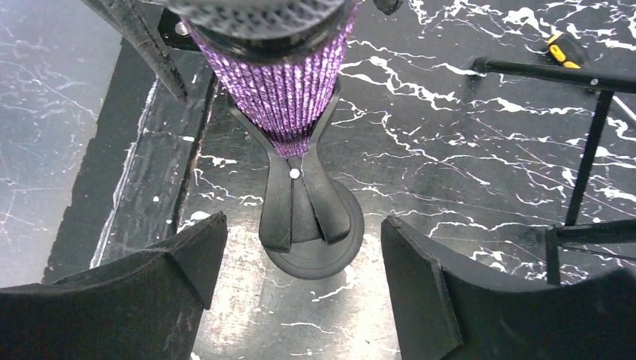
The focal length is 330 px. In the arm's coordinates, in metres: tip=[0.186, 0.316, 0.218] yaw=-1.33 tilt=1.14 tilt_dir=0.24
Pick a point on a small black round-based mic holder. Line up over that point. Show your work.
Small black round-based mic holder: pixel (305, 254)
Where the gripper would land: (310, 250)
Offset right in the picture ≈ -0.005 m
Offset up in the picture ≈ -0.005 m
Picture right, in the arm's axes = (cos(yaw), sin(yaw)) = (cos(-1.33), sin(-1.33)) = (0.238, -0.971)
Picture up, in the arm's axes = (-sin(yaw), cos(yaw)) = (0.971, 0.238)
Move = offset right × picture right + offset up × picture up = -0.005 × (0.238, -0.971) + (-0.005) × (0.971, 0.238) = (-0.006, 0.004) m
New position = tip + move = (0.186, 0.316) + (-0.006, 0.004) = (0.180, 0.320) m
Distance to move = √((-0.006)² + 0.004²) = 0.007 m
Lined up before the move (within 0.02 m)? 0.007 < 0.02, so yes
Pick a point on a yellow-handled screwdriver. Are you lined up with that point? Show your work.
Yellow-handled screwdriver: pixel (568, 52)
Where the gripper would land: (310, 250)
Offset right in the picture ≈ 0.299 m
Offset up in the picture ≈ 0.216 m
Picture right, in the arm's axes = (cos(yaw), sin(yaw)) = (cos(-1.33), sin(-1.33)) = (0.238, -0.971)
Picture up, in the arm's axes = (-sin(yaw), cos(yaw)) = (0.971, 0.238)
Move = offset right × picture right + offset up × picture up = 0.299 × (0.238, -0.971) + 0.216 × (0.971, 0.238) = (0.281, -0.239) m
New position = tip + move = (0.186, 0.316) + (0.281, -0.239) = (0.467, 0.077) m
Distance to move = √(0.281² + (-0.239)²) = 0.369 m
Lined up (within 0.02 m)? 0.369 ≥ 0.02, so no
